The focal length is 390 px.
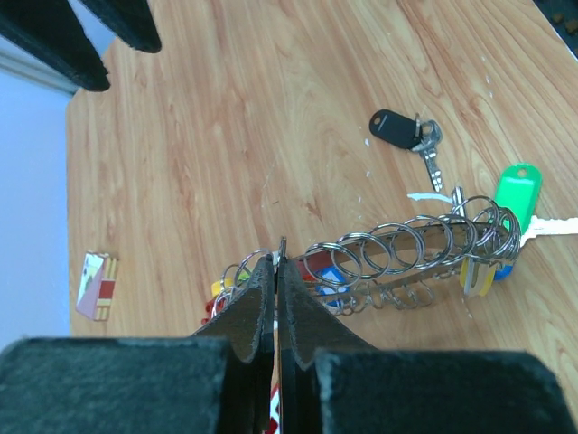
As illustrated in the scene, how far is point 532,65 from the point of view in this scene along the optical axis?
0.25 m

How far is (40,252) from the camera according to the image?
25.40 inches

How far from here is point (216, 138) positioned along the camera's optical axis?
17.67 inches

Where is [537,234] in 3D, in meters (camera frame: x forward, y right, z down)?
(0.230, 0.146, 0.010)

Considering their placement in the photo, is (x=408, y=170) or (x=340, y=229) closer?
(x=408, y=170)

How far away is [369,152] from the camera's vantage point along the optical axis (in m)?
0.31

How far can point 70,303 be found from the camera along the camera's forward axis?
0.63m

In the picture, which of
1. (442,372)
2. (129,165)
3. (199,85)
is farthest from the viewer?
(129,165)

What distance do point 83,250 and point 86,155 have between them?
17.5cm

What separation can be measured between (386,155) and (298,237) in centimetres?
10.4

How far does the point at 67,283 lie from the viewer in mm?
653

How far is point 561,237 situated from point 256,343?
220mm

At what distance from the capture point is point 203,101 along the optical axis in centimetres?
47.8

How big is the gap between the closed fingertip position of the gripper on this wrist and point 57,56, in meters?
0.12

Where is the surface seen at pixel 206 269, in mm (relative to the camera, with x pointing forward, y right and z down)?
(421, -89, 57)

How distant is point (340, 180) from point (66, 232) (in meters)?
0.58

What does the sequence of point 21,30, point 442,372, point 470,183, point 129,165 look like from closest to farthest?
1. point 442,372
2. point 21,30
3. point 470,183
4. point 129,165

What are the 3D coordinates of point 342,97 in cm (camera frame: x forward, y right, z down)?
(34.1, 4.7, -10.4)

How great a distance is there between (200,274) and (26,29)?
0.31m

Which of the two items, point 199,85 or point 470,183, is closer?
point 470,183

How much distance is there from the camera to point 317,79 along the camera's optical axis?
14.30 inches

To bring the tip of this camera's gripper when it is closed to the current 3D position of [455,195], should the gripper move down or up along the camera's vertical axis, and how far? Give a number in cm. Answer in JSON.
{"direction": "up", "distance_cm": 3.3}

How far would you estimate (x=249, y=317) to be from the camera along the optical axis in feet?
0.29

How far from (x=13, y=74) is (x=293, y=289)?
889mm

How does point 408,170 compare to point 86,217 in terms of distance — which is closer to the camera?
point 408,170

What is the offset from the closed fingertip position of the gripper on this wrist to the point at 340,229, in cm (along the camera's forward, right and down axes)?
(17.1, 4.6, -0.9)

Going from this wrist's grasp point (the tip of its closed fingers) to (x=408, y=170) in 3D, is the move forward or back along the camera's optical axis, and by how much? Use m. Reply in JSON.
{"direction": "forward", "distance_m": 0.141}
